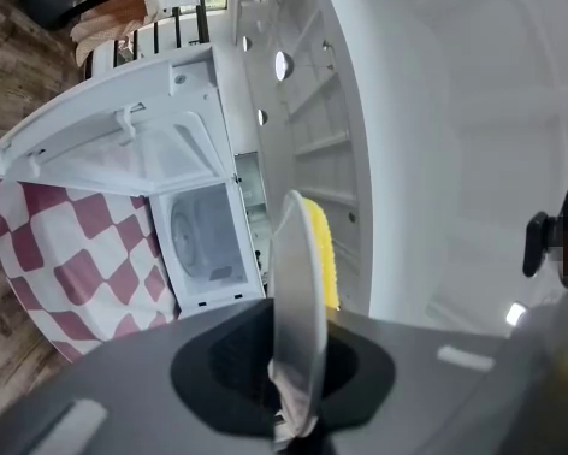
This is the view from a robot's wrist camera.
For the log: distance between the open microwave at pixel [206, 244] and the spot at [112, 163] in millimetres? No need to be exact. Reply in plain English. The distance from the open microwave at pixel [206, 244] to the spot at [112, 163] is 333 mm.
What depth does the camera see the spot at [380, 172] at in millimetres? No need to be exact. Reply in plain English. Judging by eye, the spot at [380, 172] is 1551 mm from the camera.
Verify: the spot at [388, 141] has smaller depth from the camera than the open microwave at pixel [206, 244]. Nope
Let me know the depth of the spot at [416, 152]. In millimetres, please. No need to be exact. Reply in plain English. The photo places the spot at [416, 152] at a depth of 1629 mm.
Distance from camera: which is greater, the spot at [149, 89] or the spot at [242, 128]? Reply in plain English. Depth comparison of the spot at [149, 89] and the spot at [242, 128]: the farther is the spot at [242, 128].
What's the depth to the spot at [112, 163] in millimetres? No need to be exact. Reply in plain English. The camera sees the spot at [112, 163] at a depth of 153 mm.
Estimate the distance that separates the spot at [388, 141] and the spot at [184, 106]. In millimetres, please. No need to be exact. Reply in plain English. The estimated distance from the spot at [184, 106] to the spot at [388, 141] is 1882 mm.
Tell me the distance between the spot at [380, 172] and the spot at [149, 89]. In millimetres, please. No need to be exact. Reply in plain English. The direct distance between the spot at [380, 172] and the spot at [149, 89] works out to 1824 mm.
